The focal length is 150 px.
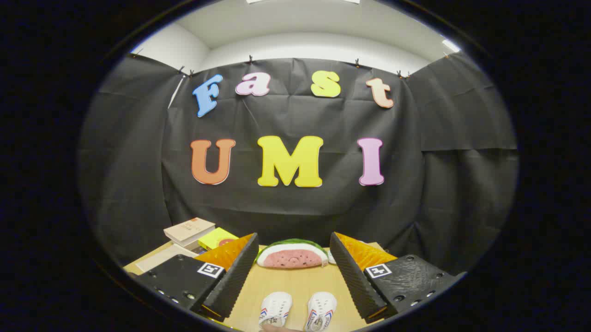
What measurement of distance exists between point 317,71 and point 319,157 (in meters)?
0.726

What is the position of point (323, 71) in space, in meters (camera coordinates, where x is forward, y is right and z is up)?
(0.820, 0.167, 0.798)

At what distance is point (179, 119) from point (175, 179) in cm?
51.4

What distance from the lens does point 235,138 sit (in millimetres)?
796

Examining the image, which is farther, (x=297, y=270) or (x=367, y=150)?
(x=367, y=150)

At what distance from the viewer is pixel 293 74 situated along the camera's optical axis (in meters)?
0.812

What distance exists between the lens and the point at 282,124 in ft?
2.641

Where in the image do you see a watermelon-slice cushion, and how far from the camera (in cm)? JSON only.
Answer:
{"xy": [292, 254], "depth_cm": 46.9}

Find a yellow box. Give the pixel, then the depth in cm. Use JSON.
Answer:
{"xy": [216, 238], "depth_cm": 50.7}

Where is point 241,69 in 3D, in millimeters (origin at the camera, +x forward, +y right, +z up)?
(806, -442, 876)

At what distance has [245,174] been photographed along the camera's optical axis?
78.1 centimetres

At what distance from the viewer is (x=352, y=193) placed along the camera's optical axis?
0.791 meters

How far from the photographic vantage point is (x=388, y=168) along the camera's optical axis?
0.812m

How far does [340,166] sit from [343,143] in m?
0.157

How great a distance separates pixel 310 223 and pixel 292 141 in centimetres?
53.0

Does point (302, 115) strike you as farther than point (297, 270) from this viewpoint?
Yes

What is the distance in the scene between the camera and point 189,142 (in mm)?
782

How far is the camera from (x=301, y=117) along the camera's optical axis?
81.2 cm
